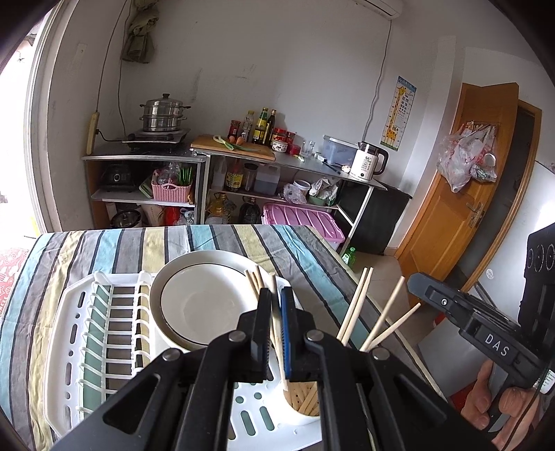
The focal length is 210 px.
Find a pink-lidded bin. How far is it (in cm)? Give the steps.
Location: (276, 213)
Endpoints: (263, 206), (344, 235)
Size in the image = √((344 - 263)² + (235 - 206)²) = 86 px
True size ≈ 59.2 cm
Depth = focal length · true size / size in the image = 210 · 59.2 / 86 = 144.6 cm
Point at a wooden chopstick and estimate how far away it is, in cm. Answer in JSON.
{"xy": [390, 331], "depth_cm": 17.1}
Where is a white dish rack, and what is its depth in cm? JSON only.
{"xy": [104, 337], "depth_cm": 19.5}
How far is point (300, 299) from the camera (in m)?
0.363
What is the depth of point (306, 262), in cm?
45.1
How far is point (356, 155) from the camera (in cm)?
118.0
